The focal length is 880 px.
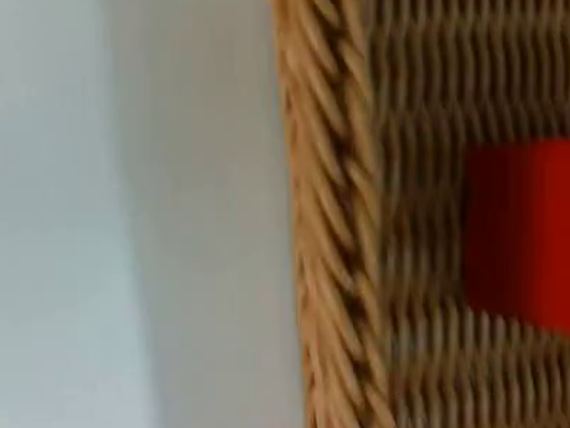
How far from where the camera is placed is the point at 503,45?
0.862 ft

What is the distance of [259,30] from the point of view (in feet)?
0.806

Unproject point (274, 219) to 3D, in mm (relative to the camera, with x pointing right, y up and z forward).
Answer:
(-3, -1, 251)

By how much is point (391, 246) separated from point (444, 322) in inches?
1.19

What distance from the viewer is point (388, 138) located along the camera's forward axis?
248 millimetres

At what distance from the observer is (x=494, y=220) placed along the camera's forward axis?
9.46 inches

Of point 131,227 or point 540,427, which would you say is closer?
point 131,227

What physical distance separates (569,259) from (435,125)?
0.059 meters

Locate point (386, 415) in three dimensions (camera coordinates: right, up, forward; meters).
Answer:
(0.022, -0.044, 0.190)

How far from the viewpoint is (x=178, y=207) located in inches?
9.42

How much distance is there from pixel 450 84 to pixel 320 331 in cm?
9.6

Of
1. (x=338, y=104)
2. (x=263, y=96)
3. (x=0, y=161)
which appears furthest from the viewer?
(x=263, y=96)

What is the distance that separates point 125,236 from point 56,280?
21mm

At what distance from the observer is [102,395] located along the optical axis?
0.764ft

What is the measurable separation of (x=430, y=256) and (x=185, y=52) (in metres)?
0.090

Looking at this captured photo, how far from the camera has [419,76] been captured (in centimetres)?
24.8

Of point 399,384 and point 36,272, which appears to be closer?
point 36,272

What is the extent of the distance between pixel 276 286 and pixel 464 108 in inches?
2.90

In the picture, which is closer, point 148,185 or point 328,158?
point 328,158

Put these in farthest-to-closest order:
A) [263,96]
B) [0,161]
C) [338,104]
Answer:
1. [263,96]
2. [0,161]
3. [338,104]

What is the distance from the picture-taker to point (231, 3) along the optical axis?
0.242 meters

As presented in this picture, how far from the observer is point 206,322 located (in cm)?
24.4

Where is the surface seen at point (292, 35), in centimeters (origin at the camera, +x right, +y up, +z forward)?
(0.1, 3.8, 18.8)
